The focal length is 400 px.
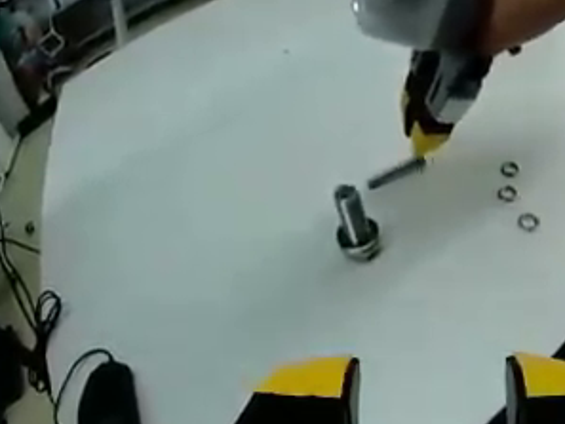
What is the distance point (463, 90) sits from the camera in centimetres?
25.3

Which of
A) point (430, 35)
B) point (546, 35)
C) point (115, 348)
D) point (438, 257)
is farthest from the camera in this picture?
point (546, 35)

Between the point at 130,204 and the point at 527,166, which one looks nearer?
the point at 527,166

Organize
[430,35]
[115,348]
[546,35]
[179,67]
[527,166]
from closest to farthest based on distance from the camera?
[430,35], [527,166], [115,348], [546,35], [179,67]

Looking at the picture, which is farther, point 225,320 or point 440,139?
point 225,320

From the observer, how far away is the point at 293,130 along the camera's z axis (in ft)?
1.586

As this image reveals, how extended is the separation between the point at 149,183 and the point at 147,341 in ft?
0.737

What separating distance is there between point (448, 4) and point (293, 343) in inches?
10.29

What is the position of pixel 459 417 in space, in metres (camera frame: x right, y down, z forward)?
(0.104, 0.139, 0.221)

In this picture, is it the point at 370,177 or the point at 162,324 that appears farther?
the point at 370,177

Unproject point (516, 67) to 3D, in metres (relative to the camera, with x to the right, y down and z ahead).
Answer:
(0.299, -0.194, 0.439)

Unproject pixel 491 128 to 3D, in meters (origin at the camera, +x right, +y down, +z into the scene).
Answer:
(0.220, -0.090, 0.379)

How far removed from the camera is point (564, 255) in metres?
0.260

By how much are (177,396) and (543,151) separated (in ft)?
1.353

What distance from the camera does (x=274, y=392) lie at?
9.5cm

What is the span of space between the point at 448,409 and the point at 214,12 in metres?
1.046

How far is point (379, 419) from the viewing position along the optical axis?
0.242 metres

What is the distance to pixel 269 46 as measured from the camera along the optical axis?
0.688 metres

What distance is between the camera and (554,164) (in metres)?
0.319

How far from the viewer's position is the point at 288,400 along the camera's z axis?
0.091 meters

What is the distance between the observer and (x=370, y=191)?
1.238 ft

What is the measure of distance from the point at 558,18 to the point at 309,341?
0.288 m

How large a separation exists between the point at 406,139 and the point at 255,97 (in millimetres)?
250
